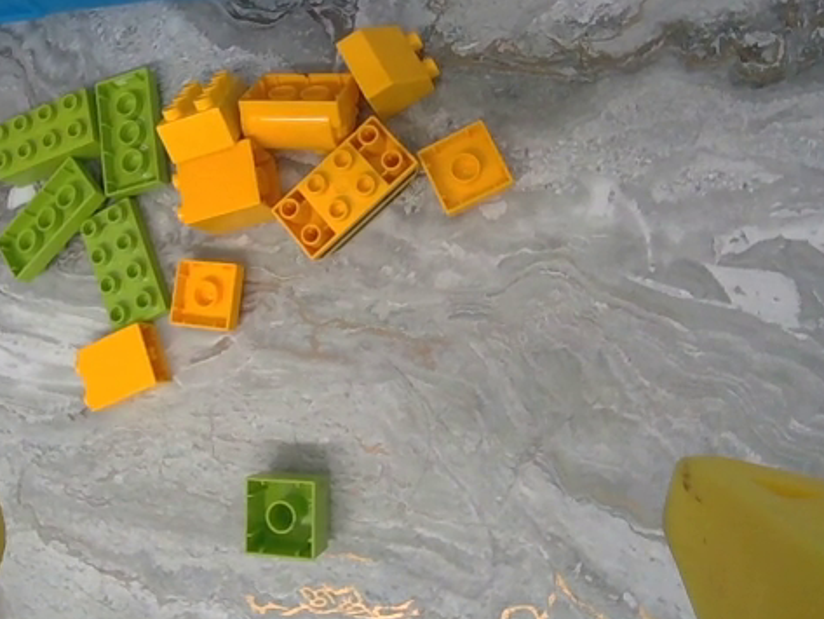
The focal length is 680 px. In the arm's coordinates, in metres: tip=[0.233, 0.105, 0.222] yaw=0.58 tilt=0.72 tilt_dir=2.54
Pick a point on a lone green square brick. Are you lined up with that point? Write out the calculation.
Lone green square brick: at (288, 513)
Where the gripper would land if lowered straight down: (488, 421)
Error right in the image ≈ -0.085 m
Error up in the image ≈ -0.037 m
Image right, in the arm's axes = (cos(yaw), sin(yaw)) = (cos(0.58), sin(0.58)) = (0.836, 0.548)
Image up, in the arm's axes = (-sin(yaw), cos(yaw)) = (-0.548, 0.836)
Move = error right × image right + error up × image up = -0.085 × (0.836, 0.548) + (-0.037) × (-0.548, 0.836) = (-0.051, -0.078) m
Target = tip + move = (0.233, 0.105) + (-0.051, -0.078) = (0.182, 0.027) m
Length of the move = √((-0.051)² + (-0.078)²) = 0.093 m
Lined up (within 0.02 m)? 0.093 ≥ 0.02, so no
